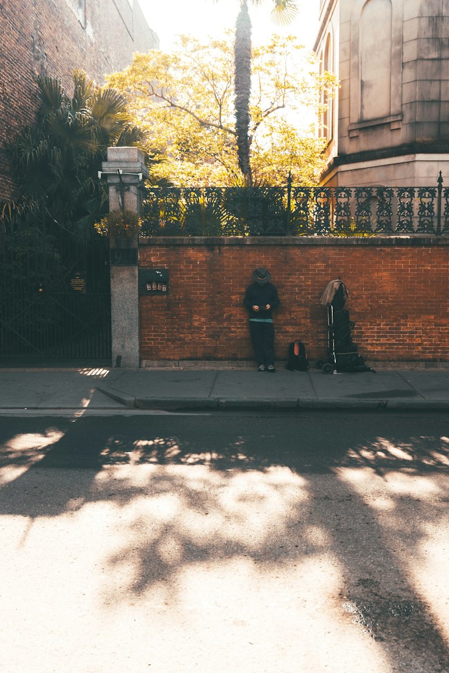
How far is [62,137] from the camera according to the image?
15323 millimetres

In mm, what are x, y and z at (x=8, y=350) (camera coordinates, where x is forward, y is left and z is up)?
(13580, 4511, -294)

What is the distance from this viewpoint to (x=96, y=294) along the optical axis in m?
12.5

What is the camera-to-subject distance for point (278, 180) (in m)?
17.2

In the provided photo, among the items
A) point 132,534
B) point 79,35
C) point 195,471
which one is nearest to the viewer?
point 132,534

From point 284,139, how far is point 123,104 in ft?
14.1

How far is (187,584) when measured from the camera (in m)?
3.94

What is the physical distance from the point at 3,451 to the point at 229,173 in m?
12.0

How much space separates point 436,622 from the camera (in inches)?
140

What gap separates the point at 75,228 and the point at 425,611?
1202 centimetres

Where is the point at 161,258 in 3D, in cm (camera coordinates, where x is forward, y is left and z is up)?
(1188, 116, 144)

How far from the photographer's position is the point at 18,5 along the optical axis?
51.8ft

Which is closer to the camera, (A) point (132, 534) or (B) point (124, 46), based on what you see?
(A) point (132, 534)

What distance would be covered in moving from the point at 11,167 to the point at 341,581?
1380 centimetres

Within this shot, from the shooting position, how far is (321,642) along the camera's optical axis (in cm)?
335

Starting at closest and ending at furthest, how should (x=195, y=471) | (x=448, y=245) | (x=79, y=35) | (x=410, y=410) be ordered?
1. (x=195, y=471)
2. (x=410, y=410)
3. (x=448, y=245)
4. (x=79, y=35)

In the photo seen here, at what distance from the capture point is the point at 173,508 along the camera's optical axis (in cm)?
528

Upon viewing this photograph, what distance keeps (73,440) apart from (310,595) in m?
4.34

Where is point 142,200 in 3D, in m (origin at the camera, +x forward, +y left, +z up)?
(12.03, 1.54, 2.56)

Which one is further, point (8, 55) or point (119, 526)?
point (8, 55)

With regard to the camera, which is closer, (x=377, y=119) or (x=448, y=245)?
(x=448, y=245)

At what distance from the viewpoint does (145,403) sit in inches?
372

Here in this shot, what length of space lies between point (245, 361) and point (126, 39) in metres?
25.8
